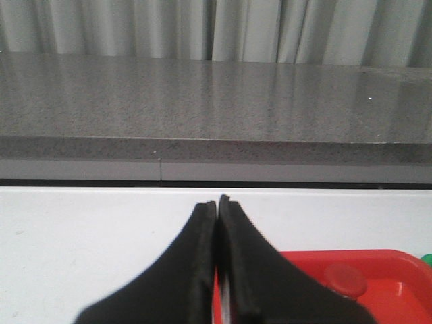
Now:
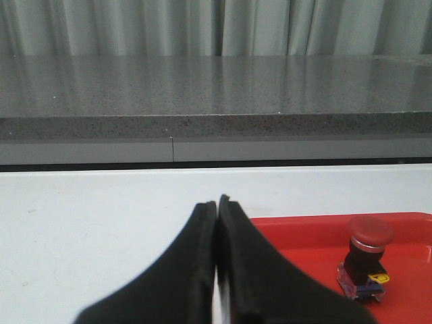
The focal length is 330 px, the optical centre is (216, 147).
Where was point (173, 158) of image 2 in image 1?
[159, 177]
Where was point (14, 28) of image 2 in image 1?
out of view
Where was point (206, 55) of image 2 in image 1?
[197, 60]
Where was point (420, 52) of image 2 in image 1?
[407, 65]
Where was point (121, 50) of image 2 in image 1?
[109, 48]
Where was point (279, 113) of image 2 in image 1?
[266, 139]
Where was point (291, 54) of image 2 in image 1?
[280, 61]
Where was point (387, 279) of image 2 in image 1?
out of view
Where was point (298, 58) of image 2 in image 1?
[287, 67]
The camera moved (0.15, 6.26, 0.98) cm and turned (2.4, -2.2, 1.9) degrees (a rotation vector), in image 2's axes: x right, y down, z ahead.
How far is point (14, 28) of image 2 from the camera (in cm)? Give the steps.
Same point in image 1: out of view, so can't triangulate
Depth by eye ≈ 101.7 cm
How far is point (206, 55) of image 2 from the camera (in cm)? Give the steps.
Same point in image 1: (197, 60)
Lens distortion: small
Corrected for the turn = (197, 60) rotated by (-2.4, 2.2, -1.9) degrees = (207, 75)
Shift in y = 75 - 55 = 20 px
Pixels from centre = 75 - 147 = -72 px
Depth = (focal length * move down - pixels from centre * move ahead) / shift = (330 * 6.26 - (-72) * 0.98) / 20 = (2065.8 - (-70.56)) / 20 = 2136.36 / 20 = 106.8 cm
